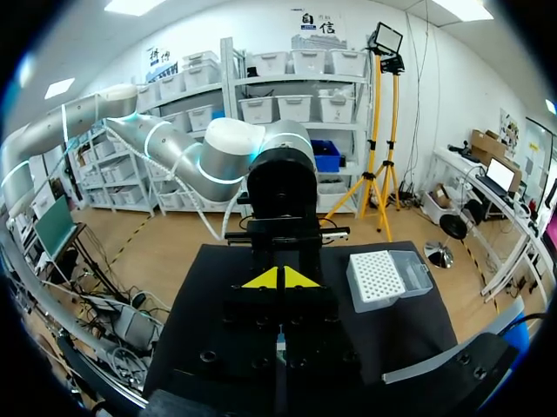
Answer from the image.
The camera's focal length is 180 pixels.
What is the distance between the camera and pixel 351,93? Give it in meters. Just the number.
1.14
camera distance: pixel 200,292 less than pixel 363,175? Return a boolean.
true
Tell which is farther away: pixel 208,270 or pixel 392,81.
pixel 392,81
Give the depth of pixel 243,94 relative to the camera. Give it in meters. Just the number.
1.51
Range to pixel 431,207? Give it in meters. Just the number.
1.66
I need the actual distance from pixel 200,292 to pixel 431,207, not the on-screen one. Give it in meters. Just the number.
2.36
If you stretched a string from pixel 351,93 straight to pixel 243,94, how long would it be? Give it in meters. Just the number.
1.00
